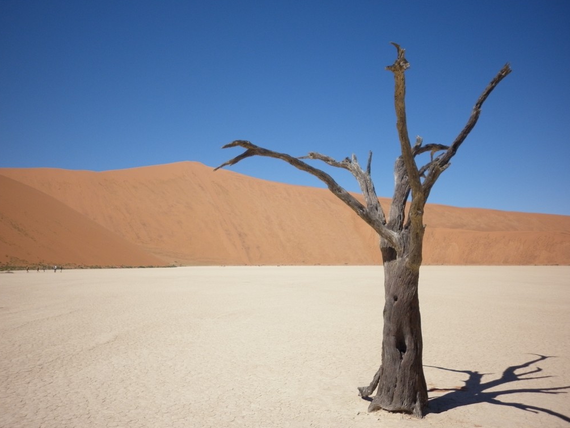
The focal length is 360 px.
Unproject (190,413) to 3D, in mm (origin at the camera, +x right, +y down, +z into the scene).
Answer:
(-1160, 2442, 4423)

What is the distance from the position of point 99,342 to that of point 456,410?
685cm

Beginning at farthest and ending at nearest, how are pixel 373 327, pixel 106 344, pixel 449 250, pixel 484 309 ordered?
pixel 449 250, pixel 484 309, pixel 373 327, pixel 106 344

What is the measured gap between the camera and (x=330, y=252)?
56.4 meters

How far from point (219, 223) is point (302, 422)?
52.4m

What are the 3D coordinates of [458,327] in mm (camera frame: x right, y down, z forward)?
(4585, 3006, 9577)

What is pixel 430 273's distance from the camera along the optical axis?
33.1m

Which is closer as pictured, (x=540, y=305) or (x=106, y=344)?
(x=106, y=344)

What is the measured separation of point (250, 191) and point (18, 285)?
52648 mm

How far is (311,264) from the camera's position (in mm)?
52157

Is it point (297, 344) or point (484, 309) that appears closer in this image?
point (297, 344)

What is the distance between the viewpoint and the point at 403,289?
4.17m

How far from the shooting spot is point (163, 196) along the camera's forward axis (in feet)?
189

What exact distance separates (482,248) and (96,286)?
5729 centimetres

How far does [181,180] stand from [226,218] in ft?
40.9

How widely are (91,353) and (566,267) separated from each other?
56.3 metres

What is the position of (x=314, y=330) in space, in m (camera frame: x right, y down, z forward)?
(0.74, 2.92, 9.09)

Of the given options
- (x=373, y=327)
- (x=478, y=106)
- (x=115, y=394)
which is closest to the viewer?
(x=478, y=106)

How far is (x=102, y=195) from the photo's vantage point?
179ft

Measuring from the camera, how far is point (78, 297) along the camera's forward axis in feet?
46.4

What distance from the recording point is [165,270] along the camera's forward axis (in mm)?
32230

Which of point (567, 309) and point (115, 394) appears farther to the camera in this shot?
point (567, 309)

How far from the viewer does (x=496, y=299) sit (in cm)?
1505
